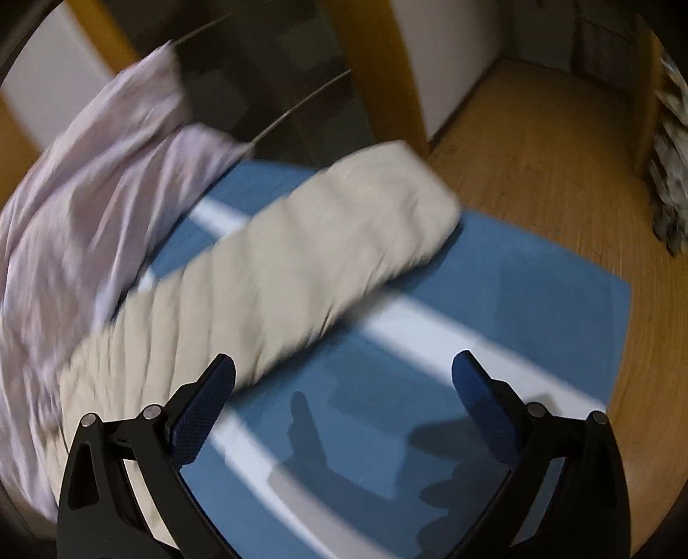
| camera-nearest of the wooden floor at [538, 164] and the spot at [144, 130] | the spot at [144, 130] |
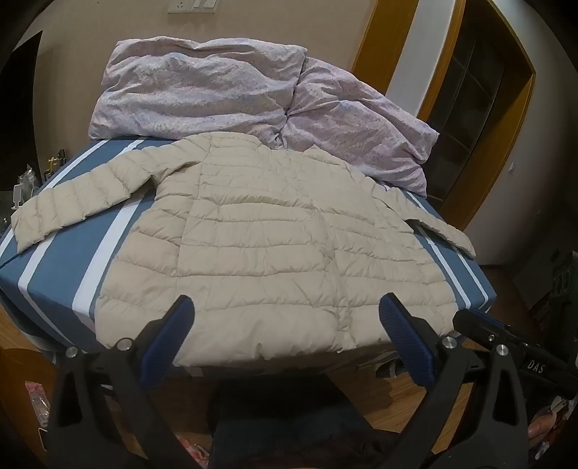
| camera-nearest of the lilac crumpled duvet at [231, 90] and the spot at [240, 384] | the spot at [240, 384] |
